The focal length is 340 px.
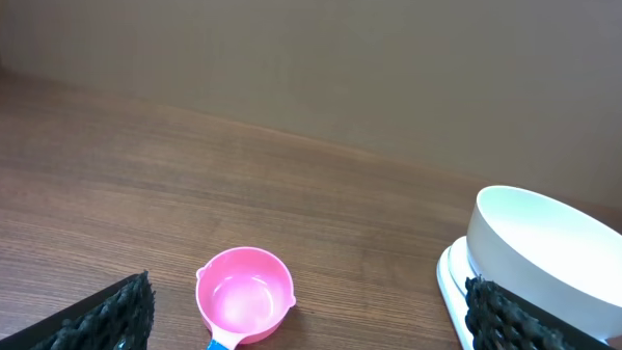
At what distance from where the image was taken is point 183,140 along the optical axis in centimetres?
50.6

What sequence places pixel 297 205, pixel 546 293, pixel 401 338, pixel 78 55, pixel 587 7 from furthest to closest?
1. pixel 78 55
2. pixel 587 7
3. pixel 297 205
4. pixel 401 338
5. pixel 546 293

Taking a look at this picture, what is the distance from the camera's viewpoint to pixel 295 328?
28.1 centimetres

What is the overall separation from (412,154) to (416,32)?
215 mm

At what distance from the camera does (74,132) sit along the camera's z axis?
0.457m

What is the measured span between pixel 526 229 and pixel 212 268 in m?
0.347

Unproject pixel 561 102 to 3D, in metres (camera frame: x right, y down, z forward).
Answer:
(0.435, -0.127, 0.573)

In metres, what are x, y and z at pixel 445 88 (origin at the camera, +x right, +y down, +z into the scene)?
(0.232, -0.148, 0.573)

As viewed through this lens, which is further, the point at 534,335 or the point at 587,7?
the point at 587,7

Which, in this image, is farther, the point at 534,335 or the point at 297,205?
the point at 297,205

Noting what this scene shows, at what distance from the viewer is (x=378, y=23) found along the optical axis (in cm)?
53.1

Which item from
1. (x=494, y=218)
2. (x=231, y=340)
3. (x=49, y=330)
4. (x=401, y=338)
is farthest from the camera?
(x=494, y=218)

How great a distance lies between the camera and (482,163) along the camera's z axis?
0.638 meters

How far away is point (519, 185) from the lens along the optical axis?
2.153ft

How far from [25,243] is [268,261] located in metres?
0.209

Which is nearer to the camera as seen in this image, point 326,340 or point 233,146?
point 326,340

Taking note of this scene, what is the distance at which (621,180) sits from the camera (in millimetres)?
638

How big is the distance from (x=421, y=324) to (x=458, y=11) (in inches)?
18.08

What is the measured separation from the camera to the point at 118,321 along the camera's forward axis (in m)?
0.081

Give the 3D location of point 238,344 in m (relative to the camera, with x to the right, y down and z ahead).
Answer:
(-0.050, 0.118, 0.233)

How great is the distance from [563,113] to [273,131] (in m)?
0.516

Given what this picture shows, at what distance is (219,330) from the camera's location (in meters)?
0.234

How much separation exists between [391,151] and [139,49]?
47.5 cm
